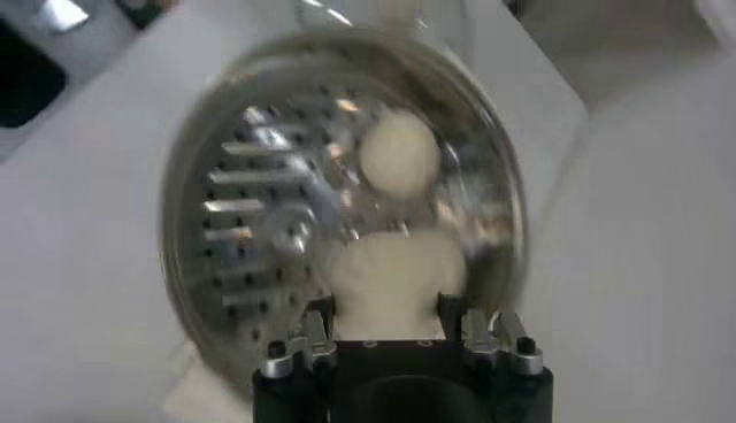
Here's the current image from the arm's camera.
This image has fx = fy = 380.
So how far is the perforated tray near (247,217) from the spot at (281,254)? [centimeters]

about 4.1 centimeters

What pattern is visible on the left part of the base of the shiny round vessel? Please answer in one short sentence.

It shows rows of small dark holes and bright parallel bars.

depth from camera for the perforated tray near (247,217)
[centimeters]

about 31.1 centimeters

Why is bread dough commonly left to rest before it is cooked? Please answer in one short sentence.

Resting allows the yeast to produce gas, which makes the dough rise.

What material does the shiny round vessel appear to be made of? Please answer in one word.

Metal

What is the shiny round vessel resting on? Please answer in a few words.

On a white surface

